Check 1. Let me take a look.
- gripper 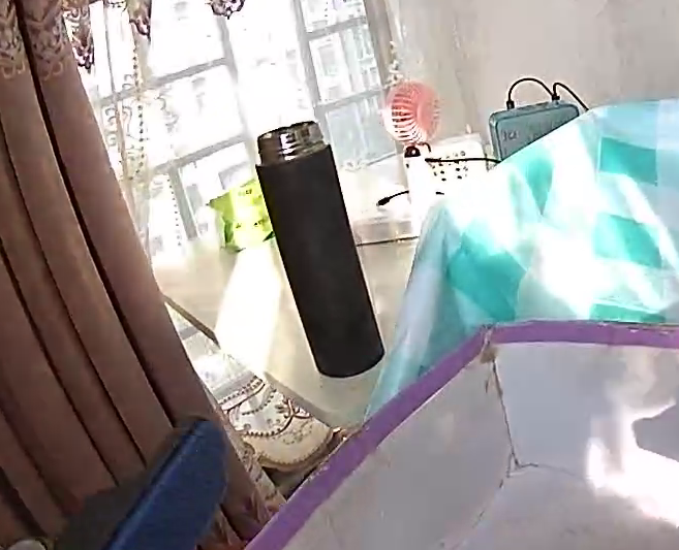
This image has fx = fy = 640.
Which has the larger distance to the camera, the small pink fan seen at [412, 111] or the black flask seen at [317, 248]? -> small pink fan
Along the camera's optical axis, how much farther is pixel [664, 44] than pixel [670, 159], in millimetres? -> 412
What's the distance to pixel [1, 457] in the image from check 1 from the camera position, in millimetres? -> 682
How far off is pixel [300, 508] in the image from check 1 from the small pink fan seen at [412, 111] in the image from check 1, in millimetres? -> 678
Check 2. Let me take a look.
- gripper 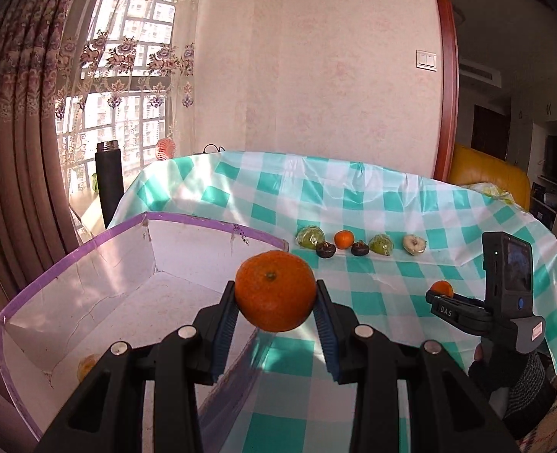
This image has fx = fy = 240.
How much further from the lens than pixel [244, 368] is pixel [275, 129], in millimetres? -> 979
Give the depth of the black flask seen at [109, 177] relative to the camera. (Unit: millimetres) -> 414
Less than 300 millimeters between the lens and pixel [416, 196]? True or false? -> False
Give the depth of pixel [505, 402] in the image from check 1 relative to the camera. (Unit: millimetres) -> 387
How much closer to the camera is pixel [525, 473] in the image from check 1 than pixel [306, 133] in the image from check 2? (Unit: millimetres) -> 656
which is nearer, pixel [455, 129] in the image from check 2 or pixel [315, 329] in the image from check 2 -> pixel [315, 329] in the image from check 2
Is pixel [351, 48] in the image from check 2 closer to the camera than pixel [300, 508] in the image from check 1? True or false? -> False
